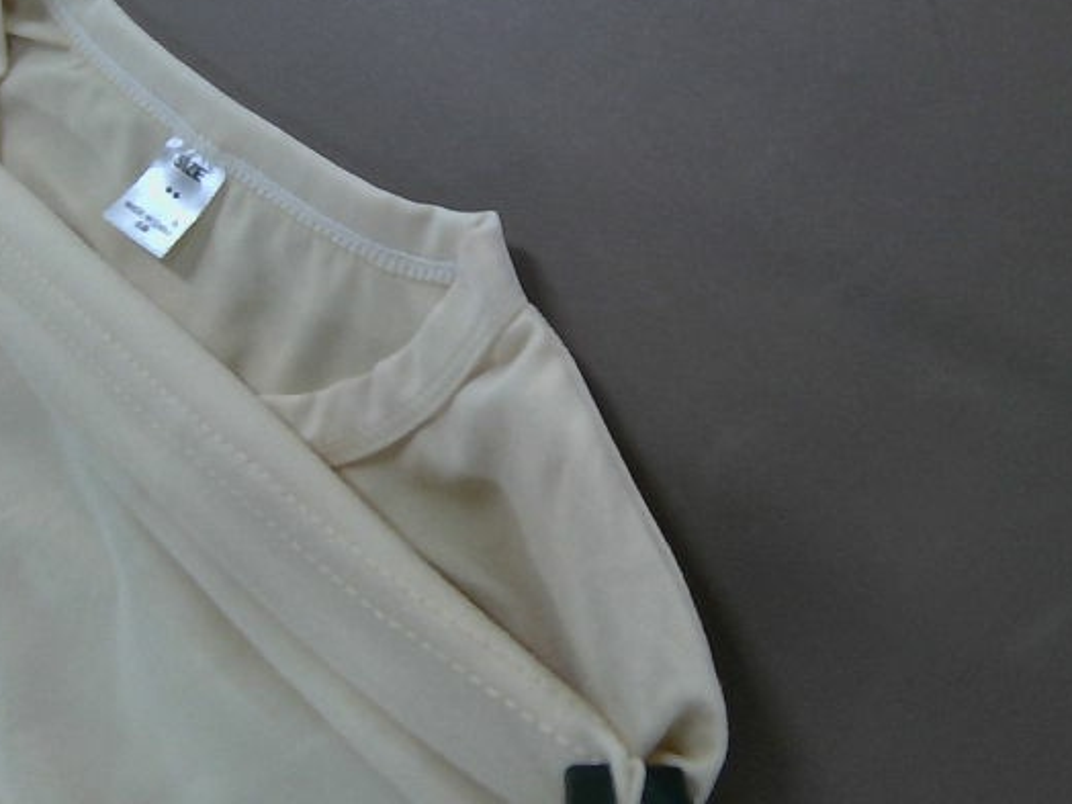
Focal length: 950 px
Query: how long is the small white neck label actually, not in the image
Result: 3 centimetres.
Query: So how far is the small white neck label at x=166, y=199 from the fabric at x=266, y=516?
Result: 9 centimetres.
Query: depth from camera for the fabric at x=266, y=516
Result: 19 centimetres.
